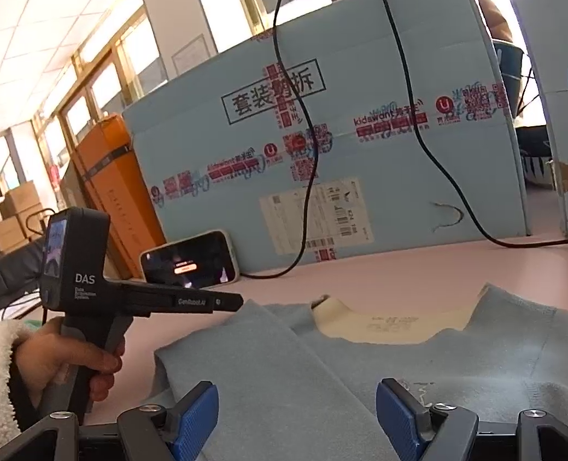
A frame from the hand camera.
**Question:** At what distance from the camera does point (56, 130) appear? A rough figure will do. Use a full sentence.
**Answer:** The distance from the camera to point (56, 130) is 446 cm.

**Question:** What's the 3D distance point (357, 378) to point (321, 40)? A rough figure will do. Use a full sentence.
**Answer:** Measured point to point, point (357, 378) and point (321, 40) are 33 cm apart.

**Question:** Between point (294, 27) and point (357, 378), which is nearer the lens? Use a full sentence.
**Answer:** For point (357, 378) versus point (294, 27), closer to the camera is point (357, 378).

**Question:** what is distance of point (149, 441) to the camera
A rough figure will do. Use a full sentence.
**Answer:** Point (149, 441) appears at a camera distance of 7 cm.

